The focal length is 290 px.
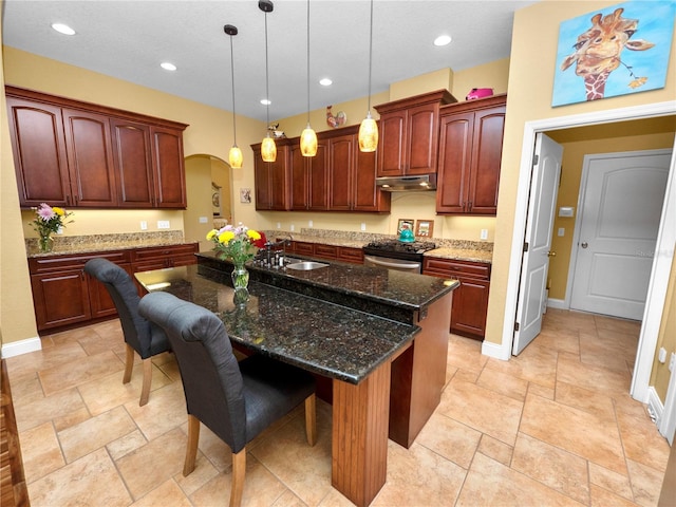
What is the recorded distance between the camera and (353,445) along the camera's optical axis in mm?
1366

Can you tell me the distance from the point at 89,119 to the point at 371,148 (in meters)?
3.49

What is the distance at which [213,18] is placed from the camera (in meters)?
2.62

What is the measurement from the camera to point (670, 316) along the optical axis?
6.73 ft

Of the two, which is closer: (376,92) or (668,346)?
(668,346)

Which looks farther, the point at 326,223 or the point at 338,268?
the point at 326,223

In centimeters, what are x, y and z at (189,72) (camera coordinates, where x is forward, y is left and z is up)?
(364, 185, 226)

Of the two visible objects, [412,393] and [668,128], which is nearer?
[412,393]

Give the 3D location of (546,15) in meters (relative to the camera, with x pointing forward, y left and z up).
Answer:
(2.37, -1.69, 1.93)

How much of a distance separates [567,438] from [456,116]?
300cm

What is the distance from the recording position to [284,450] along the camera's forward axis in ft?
5.73

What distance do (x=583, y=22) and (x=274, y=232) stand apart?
16.5 ft

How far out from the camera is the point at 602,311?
4023 millimetres

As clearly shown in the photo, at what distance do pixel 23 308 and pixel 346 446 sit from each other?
11.1 ft

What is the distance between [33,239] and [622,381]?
6.08 meters

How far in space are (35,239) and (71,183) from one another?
760 mm

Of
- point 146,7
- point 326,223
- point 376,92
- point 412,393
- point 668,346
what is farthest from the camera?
point 326,223

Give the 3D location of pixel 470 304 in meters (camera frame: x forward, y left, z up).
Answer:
(3.11, -1.41, -0.55)

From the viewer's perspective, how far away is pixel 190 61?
338cm

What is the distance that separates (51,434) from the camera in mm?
1846

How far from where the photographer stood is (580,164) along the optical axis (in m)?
4.01

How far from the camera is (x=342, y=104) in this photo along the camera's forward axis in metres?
4.65

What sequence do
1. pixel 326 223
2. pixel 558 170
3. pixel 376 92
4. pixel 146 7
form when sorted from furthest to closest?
1. pixel 326 223
2. pixel 376 92
3. pixel 558 170
4. pixel 146 7
